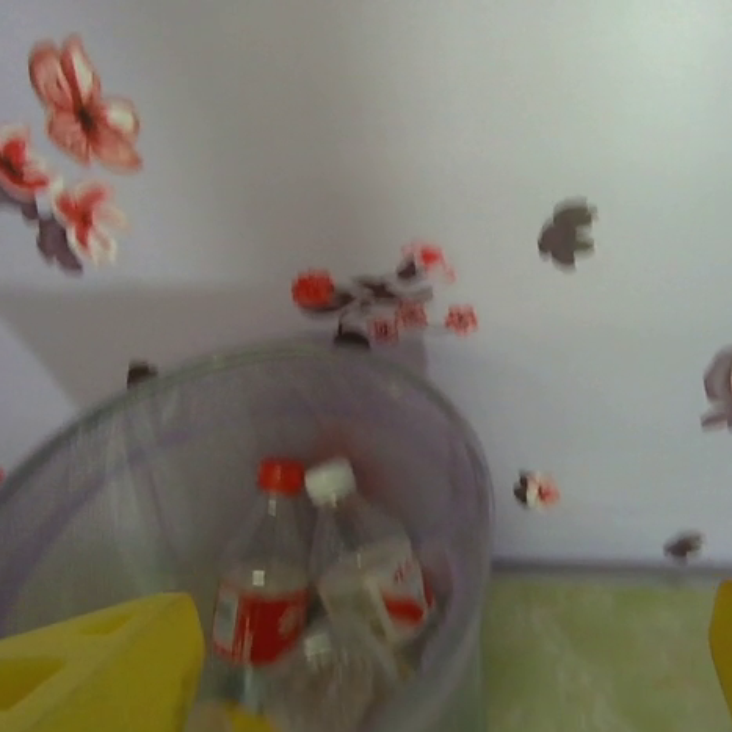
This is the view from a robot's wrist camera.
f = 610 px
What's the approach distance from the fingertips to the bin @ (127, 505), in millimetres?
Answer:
235
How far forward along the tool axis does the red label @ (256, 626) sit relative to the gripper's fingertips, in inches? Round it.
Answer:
8
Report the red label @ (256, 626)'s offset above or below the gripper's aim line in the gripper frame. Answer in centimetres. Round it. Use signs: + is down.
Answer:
+23
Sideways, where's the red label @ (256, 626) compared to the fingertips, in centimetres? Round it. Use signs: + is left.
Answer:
+12
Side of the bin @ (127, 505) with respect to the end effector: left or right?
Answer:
left
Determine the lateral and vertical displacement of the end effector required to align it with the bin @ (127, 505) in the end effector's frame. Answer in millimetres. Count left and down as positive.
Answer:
+195, +155
